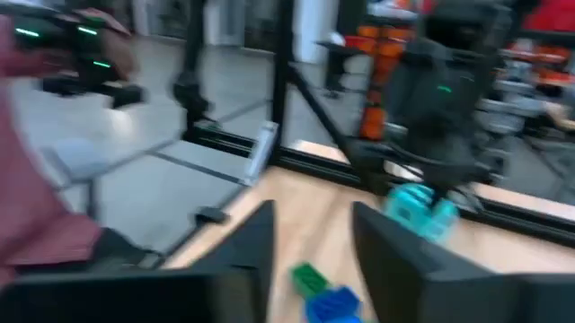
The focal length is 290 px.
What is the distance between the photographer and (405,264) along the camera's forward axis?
67 millimetres

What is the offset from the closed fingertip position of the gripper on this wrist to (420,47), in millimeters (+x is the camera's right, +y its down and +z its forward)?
(113, -128, 163)

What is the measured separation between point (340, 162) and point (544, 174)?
2.979 meters

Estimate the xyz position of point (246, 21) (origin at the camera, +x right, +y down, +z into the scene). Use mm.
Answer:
(-809, -2694, 5502)

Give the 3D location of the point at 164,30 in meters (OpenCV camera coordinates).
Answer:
(-2.392, -2.552, 5.548)

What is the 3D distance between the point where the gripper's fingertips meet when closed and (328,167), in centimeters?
58.0

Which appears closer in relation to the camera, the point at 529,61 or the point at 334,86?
the point at 529,61

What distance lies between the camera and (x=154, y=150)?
256.5cm

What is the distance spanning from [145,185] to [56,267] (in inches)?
62.46

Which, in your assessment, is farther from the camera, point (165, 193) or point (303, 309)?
point (165, 193)

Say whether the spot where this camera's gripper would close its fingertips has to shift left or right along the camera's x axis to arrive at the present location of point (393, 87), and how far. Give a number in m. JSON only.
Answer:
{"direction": "right", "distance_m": 0.094}

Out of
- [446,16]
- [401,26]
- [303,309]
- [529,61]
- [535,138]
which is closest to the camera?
[446,16]

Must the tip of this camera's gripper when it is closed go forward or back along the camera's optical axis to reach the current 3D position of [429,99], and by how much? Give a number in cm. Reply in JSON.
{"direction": "forward", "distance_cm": 16.1}

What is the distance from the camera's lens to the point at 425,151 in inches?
11.94

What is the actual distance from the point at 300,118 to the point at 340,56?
1.050 metres

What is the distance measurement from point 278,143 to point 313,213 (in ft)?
0.665

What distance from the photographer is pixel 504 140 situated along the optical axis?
1838 millimetres

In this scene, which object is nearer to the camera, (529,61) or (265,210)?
(265,210)

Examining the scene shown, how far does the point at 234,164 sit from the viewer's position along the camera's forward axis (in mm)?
2481

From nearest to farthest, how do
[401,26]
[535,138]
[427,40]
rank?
[427,40]
[401,26]
[535,138]

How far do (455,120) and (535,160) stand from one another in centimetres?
354.6

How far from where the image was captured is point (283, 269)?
413 mm

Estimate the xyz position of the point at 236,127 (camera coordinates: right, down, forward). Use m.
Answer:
(-0.565, -0.383, 3.138)

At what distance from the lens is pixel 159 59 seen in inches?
209.88

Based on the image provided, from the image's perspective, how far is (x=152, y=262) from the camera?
39.3cm

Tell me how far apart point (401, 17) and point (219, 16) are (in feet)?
14.626

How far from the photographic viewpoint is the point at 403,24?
2.075 m
